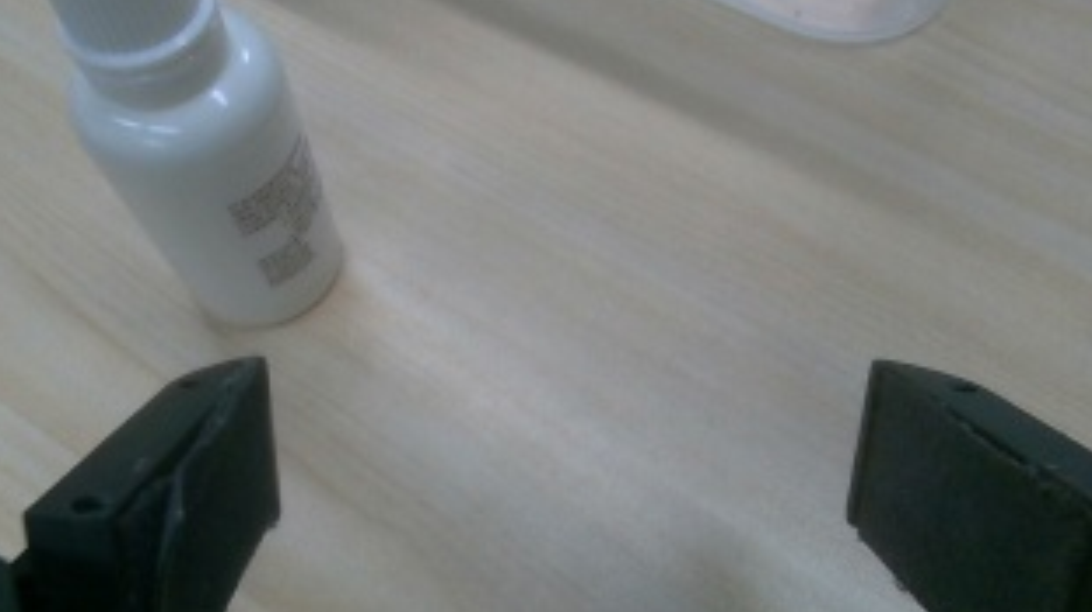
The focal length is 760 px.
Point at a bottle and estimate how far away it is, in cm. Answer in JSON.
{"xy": [211, 152], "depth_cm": 10.4}
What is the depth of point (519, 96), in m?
0.17
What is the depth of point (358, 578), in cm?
12.7
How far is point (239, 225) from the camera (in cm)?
11.8
